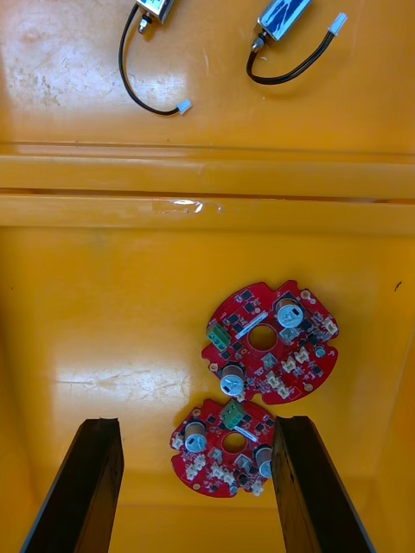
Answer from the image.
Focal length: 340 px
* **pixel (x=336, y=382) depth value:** 10 inches
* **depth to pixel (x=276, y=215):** 6 inches
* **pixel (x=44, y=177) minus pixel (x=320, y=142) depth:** -2 inches
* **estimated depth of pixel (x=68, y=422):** 11 inches
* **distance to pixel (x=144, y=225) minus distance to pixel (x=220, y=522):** -6 inches
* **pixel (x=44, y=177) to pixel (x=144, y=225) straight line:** 2 inches
